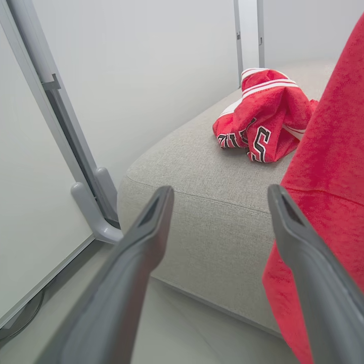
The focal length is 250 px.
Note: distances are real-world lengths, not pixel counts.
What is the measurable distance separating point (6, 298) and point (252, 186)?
610 millimetres

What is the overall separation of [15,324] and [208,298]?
1.685 ft

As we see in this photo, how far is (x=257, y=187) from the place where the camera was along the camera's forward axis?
0.34 metres

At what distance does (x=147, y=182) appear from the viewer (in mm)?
451

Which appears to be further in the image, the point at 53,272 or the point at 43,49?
the point at 53,272

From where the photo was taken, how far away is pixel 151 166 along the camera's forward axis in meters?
0.47

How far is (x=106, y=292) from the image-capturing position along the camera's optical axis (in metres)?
0.07

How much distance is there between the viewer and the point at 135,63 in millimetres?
795

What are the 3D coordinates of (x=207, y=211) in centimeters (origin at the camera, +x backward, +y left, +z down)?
(-36.4, -3.8, 4.3)

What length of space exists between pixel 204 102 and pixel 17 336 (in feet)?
3.38

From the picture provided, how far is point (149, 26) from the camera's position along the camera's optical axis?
815 millimetres

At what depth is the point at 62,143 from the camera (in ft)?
2.18

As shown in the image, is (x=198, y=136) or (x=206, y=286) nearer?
(x=206, y=286)

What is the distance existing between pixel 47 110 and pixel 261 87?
19.95 inches

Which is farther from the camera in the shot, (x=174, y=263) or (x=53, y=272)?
(x=53, y=272)

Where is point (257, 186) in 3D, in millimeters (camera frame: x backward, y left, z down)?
(-336, -107, 6)

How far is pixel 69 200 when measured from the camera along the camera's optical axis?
70.5cm
